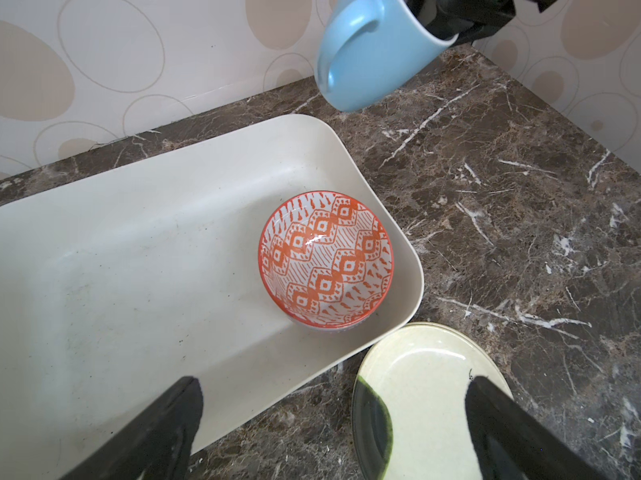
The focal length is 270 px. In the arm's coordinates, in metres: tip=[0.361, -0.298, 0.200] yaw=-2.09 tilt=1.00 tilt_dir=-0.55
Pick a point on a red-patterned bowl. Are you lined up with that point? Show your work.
Red-patterned bowl: pixel (326, 261)
Going straight down, the gripper lands at: (322, 404)
Gap right in the image ≈ 0.001 m
Gap up in the image ≈ 0.121 m
Image right, in the arm's axes = (cos(yaw), sin(yaw)) = (cos(-2.09), sin(-2.09)) = (-0.496, -0.868)
Image up, in the arm's axes = (-sin(yaw), cos(yaw)) = (0.868, -0.496)
Move = gap right × image right + gap up × image up = 0.001 × (-0.496, -0.868) + 0.121 × (0.868, -0.496) = (0.105, -0.061) m
New position = tip + move = (0.361, -0.298) + (0.105, -0.061) = (0.466, -0.359) m
Length of the move = √(0.105² + (-0.061)²) = 0.121 m
Lined up (within 0.02 m)? 0.121 ≥ 0.02, so no
